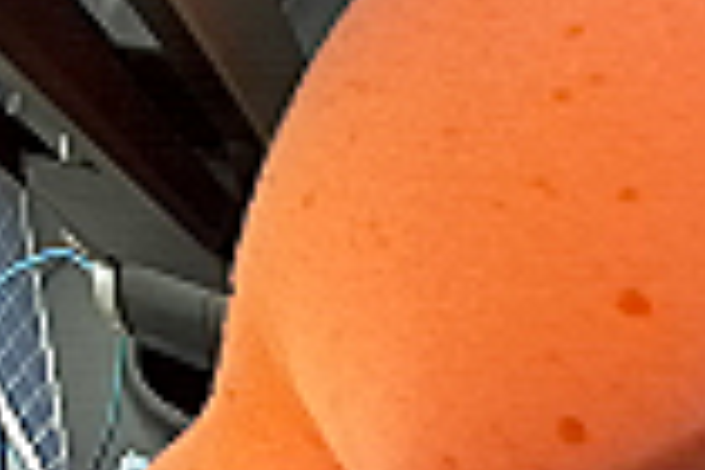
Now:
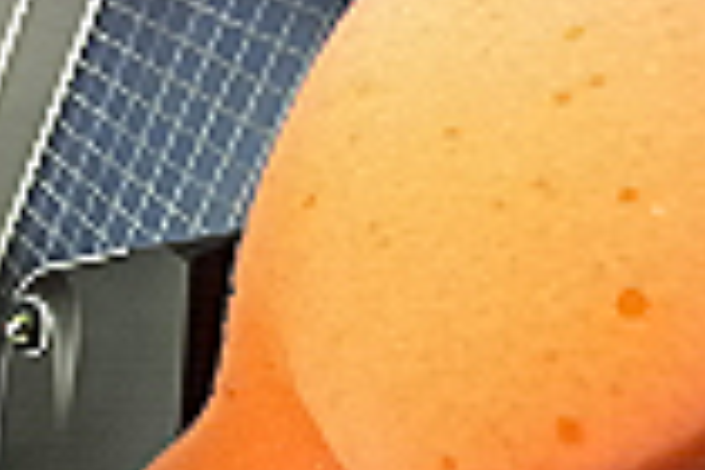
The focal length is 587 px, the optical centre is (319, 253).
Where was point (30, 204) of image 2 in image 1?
out of view
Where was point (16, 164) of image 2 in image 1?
out of view
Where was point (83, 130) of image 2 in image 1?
out of view
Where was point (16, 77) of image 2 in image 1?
out of view
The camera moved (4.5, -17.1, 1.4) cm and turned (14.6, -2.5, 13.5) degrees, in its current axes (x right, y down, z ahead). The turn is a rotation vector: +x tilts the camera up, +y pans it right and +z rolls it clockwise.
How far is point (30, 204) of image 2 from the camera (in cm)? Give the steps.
Same point in image 1: out of view, so can't triangulate
Depth by eye ≈ 100.0 cm
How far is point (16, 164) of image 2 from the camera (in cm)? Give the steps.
Same point in image 1: out of view, so can't triangulate
Depth by eye ≈ 98.5 cm
